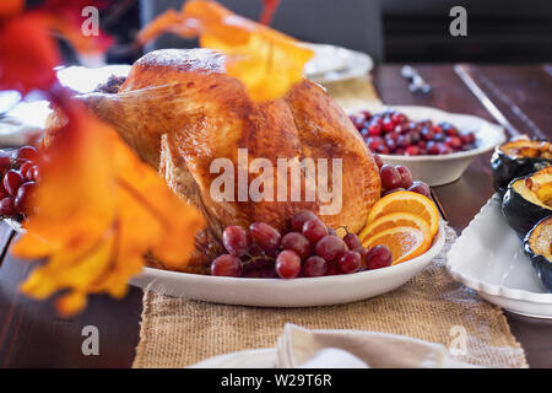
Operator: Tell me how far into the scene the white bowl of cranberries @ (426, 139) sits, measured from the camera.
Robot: 1.50 metres
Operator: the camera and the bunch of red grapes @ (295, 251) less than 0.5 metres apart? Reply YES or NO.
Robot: NO
